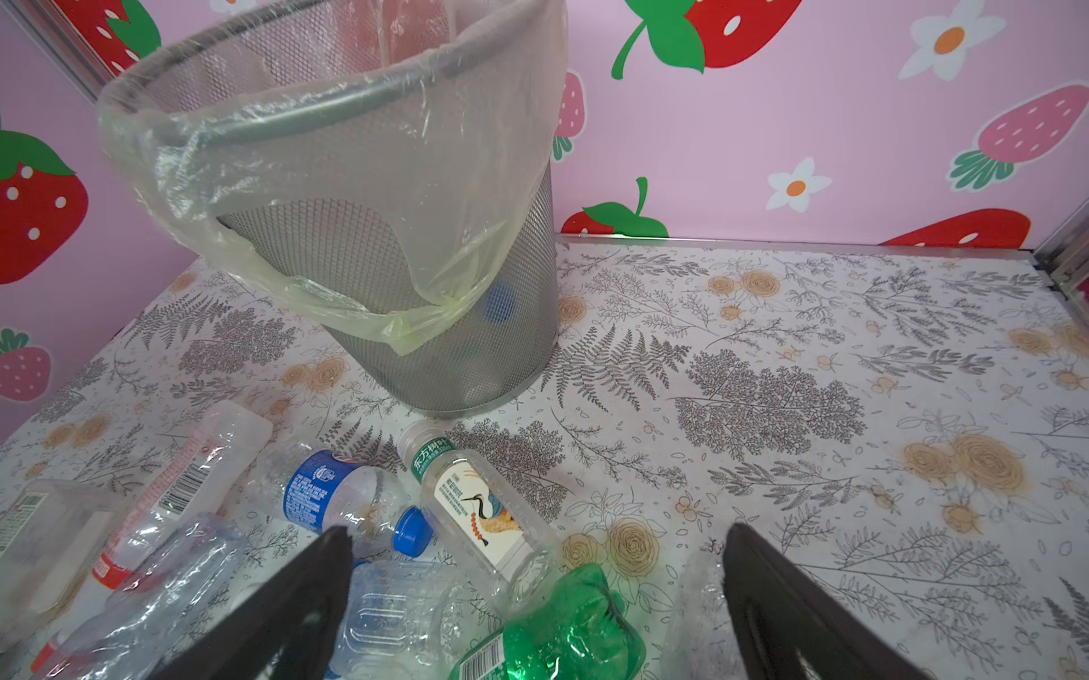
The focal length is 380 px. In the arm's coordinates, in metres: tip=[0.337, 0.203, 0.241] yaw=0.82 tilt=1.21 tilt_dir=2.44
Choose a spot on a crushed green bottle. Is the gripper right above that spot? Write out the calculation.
Crushed green bottle: pixel (572, 641)
Spot straight below the gripper: (575, 633)
Error right in the image: about -0.002 m
Error up in the image: about -0.003 m
Image right, in the arm's axes = (cos(yaw), sin(yaw)) = (cos(0.82), sin(0.82)) = (0.682, 0.731)
Image up, in the arm's axes = (-sin(yaw), cos(yaw)) = (-0.731, 0.682)
Move = error right * image right + error up * image up = -0.002 * (0.682, 0.731) + (-0.003) * (-0.731, 0.682) = (0.001, -0.004) m
Goal = tip + move = (0.337, 0.203) + (0.001, -0.004) = (0.338, 0.199) m
Distance to move = sqrt(0.001^2 + (-0.004)^2) = 0.004 m
Lined up (within 0.02 m)? 0.004 < 0.02, so yes
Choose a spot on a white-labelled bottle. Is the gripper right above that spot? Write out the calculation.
White-labelled bottle: pixel (493, 532)
Spot straight below the gripper: (575, 633)
Error right in the image: about -0.049 m
Error up in the image: about 0.051 m
Image right, in the arm's axes = (cos(yaw), sin(yaw)) = (cos(0.82), sin(0.82)) = (0.682, 0.731)
Image up, in the arm's axes = (-sin(yaw), cos(yaw)) = (-0.731, 0.682)
Move = error right * image right + error up * image up = -0.049 * (0.682, 0.731) + 0.051 * (-0.731, 0.682) = (-0.071, -0.001) m
Goal = tip + move = (0.337, 0.203) + (-0.071, -0.001) = (0.266, 0.202) m
Distance to move = sqrt((-0.071)^2 + (-0.001)^2) = 0.071 m
Lined up (within 0.02 m)? 0.071 >= 0.02, so no
